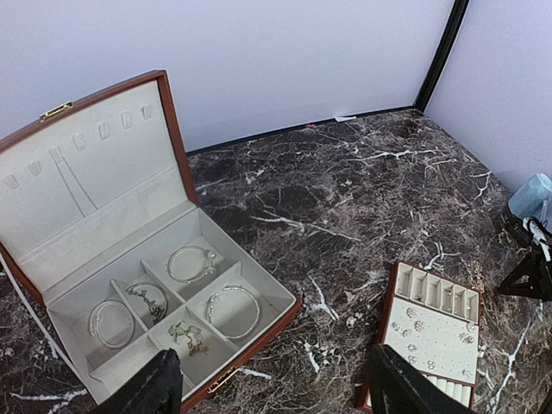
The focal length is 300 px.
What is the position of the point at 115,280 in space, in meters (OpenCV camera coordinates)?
(-0.183, 0.086, 0.313)

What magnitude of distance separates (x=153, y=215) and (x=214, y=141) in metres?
0.265

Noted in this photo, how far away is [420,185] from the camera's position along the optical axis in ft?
1.770

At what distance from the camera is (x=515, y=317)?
35.7 centimetres

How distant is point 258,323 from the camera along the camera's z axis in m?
0.328

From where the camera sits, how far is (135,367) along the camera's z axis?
0.270 meters

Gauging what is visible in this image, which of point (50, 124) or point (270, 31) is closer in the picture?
point (50, 124)

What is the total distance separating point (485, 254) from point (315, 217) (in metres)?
0.337

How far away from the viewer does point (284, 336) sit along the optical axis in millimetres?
327

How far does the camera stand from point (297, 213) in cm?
45.5

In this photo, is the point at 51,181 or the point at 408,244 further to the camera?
the point at 408,244

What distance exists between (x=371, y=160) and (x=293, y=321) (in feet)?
1.215

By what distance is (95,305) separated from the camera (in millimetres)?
306

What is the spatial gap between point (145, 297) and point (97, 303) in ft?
0.207

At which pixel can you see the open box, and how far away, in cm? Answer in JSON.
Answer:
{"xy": [95, 172], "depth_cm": 26.4}

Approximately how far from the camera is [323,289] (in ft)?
1.228

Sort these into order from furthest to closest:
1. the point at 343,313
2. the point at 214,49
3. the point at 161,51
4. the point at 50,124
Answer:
the point at 214,49 → the point at 161,51 → the point at 343,313 → the point at 50,124

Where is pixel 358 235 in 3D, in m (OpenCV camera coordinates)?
(0.137, 0.042, 0.439)
